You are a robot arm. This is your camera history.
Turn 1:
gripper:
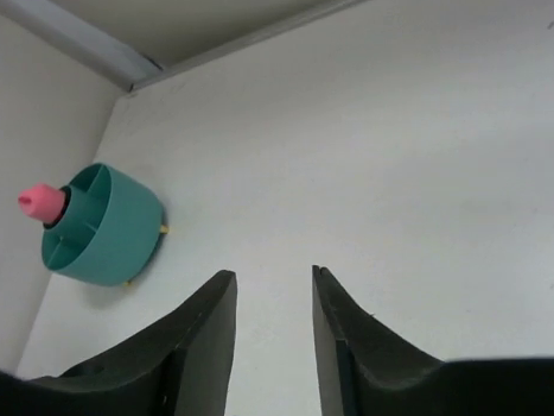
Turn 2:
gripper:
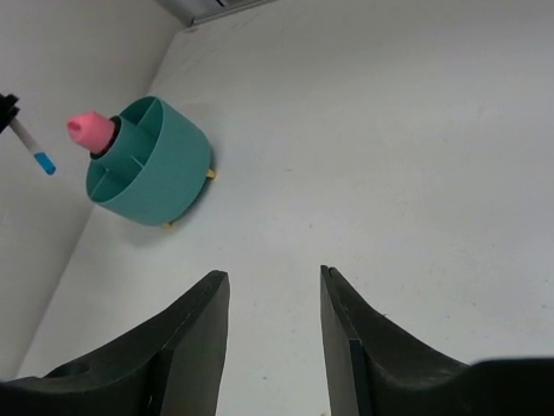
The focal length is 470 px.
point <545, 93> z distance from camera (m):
0.360
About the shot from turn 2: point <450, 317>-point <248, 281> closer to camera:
point <450, 317>
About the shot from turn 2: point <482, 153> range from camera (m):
0.373
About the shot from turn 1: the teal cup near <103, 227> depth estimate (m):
0.534
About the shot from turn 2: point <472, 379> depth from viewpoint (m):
0.032
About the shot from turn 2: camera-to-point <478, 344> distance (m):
0.314
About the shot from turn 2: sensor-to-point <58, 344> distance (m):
0.660
